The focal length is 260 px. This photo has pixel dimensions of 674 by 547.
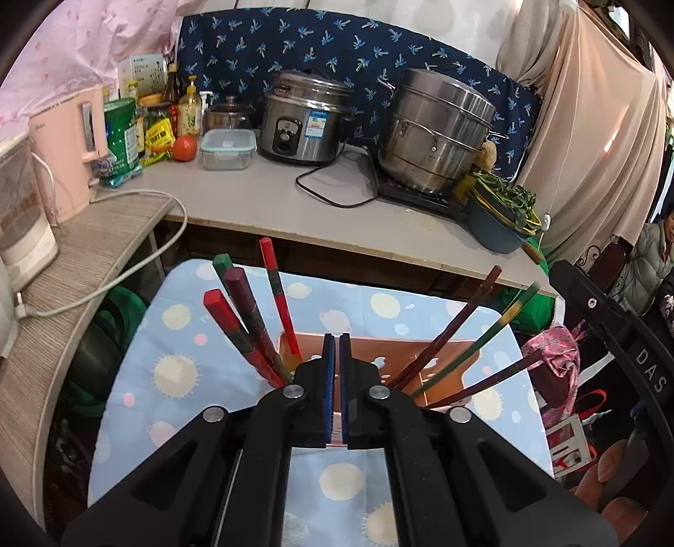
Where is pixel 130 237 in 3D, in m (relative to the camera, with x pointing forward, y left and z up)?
(0.312, 0.330, 0.056)

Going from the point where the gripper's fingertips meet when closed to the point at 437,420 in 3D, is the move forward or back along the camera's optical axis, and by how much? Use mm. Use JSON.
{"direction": "back", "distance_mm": 64}

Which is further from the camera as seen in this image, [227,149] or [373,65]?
[373,65]

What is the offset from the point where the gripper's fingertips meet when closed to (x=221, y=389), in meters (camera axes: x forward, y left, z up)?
(0.140, 0.142, -0.107)

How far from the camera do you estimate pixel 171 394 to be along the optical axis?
24.3 centimetres

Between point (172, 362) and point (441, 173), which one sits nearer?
point (172, 362)

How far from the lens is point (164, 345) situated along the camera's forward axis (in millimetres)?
285

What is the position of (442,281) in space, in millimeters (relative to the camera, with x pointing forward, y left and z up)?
(739, -317, -27)

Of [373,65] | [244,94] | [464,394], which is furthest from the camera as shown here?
[244,94]

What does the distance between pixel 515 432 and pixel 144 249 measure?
2.537ft

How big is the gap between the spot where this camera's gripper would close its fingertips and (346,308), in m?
0.280

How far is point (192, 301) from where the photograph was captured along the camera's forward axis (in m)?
0.349

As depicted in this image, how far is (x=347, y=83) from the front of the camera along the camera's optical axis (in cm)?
73.4

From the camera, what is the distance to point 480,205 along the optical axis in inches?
23.68

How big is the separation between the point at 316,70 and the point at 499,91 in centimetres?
70.2

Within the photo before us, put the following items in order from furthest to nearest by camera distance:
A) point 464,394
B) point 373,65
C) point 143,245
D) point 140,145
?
point 373,65, point 140,145, point 143,245, point 464,394

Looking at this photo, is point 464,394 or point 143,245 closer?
point 464,394

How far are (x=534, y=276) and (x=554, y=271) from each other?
69.4 cm

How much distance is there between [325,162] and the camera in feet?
2.330

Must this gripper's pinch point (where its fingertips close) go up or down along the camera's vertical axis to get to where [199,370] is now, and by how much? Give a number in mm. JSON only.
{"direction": "down", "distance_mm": 89}

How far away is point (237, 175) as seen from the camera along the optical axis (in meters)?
0.575

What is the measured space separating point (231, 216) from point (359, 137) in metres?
0.694

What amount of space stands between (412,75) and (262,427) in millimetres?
707

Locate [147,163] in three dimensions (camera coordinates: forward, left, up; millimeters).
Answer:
(524, 525, 301)

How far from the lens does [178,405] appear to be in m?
0.236

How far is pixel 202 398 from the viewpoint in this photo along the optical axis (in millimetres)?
253

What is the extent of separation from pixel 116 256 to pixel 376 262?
0.546 m
